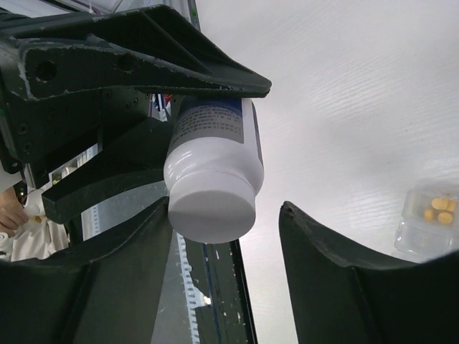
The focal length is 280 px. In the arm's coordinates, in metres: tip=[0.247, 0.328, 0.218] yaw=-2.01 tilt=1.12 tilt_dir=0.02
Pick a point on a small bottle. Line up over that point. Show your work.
Small bottle: at (214, 171)
Spot straight below the gripper: (354, 198)
Offset right in the image: about 0.018 m (measured parallel to the ground, though from here the point appears left of the landing spot)
Offset up in the image: about 0.016 m
Image right, in the arm's axes = (cos(yaw), sin(yaw)) = (cos(-2.01), sin(-2.01)) = (-0.425, -0.905)
Image up, in the arm's axes = (-sin(yaw), cos(yaw)) = (0.905, -0.425)
Move = offset right * image right + offset up * image up = 0.018 * (-0.425, -0.905) + 0.016 * (0.905, -0.425) = (0.007, -0.023) m
Goal = tip + move = (0.247, 0.328) + (0.007, -0.023) = (0.254, 0.305) m
Length of the move = sqrt(0.007^2 + (-0.023)^2) = 0.024 m
Lined up before moving (within 0.02 m)? 0.024 >= 0.02, so no
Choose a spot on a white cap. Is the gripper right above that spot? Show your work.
White cap: at (212, 202)
Spot straight below the gripper: (354, 198)
Offset right in the image: about 0.019 m (measured parallel to the ground, though from here the point appears left of the landing spot)
Offset up in the image: about 0.004 m
Image right, in the arm's axes = (cos(yaw), sin(yaw)) = (cos(-2.01), sin(-2.01)) = (-0.425, -0.905)
Image up, in the arm's axes = (-sin(yaw), cos(yaw)) = (0.905, -0.425)
Move = offset right * image right + offset up * image up = 0.019 * (-0.425, -0.905) + 0.004 * (0.905, -0.425) = (-0.004, -0.019) m
Goal = tip + move = (0.247, 0.328) + (-0.004, -0.019) = (0.243, 0.309) m
Length of the move = sqrt((-0.004)^2 + (-0.019)^2) = 0.019 m
Lined up (within 0.02 m)? 0.019 < 0.02, so yes
